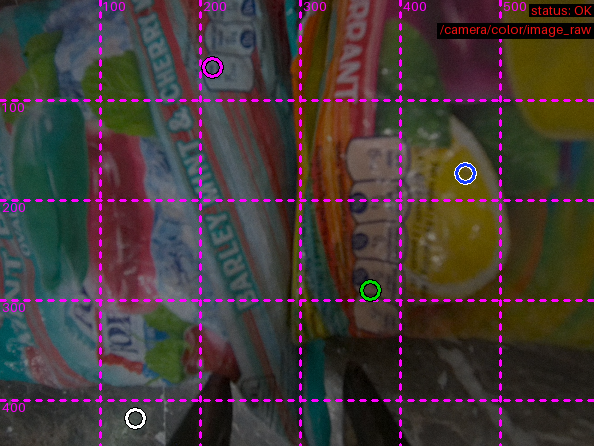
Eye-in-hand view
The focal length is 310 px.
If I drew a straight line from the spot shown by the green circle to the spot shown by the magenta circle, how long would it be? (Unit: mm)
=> 59
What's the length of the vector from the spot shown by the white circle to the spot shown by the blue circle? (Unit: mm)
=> 152
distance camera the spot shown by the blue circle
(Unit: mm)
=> 52
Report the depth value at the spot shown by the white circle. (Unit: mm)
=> 131
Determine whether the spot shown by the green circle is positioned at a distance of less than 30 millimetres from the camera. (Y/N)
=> N.
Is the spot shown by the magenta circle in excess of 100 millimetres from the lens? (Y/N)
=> N.
